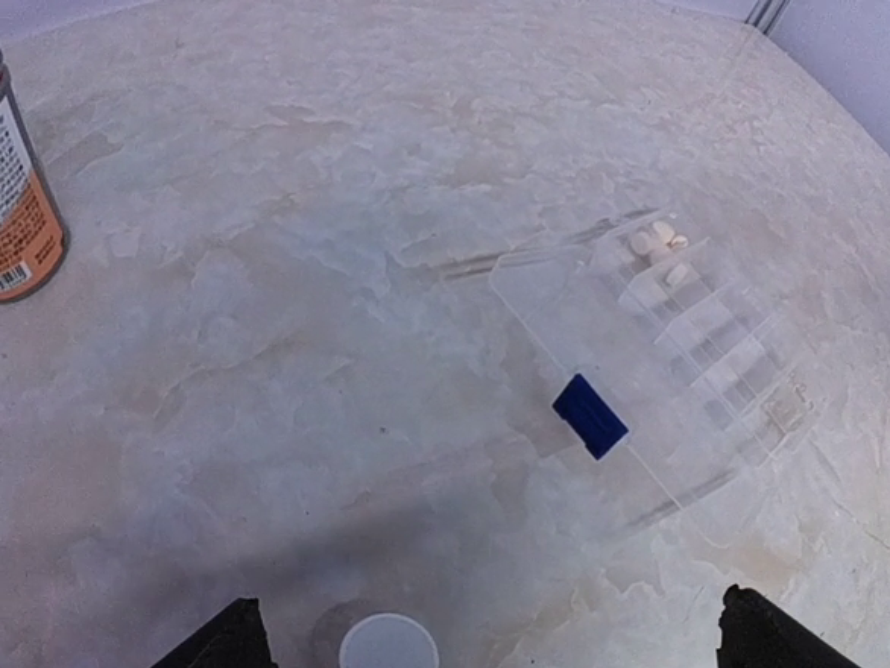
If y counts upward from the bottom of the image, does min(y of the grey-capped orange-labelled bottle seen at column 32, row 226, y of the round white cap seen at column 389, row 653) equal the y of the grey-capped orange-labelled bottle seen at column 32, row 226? no
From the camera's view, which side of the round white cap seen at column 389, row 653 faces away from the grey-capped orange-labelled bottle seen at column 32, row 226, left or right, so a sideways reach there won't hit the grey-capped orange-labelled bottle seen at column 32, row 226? right
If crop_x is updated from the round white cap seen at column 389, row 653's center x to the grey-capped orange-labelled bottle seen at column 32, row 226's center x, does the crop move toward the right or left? left
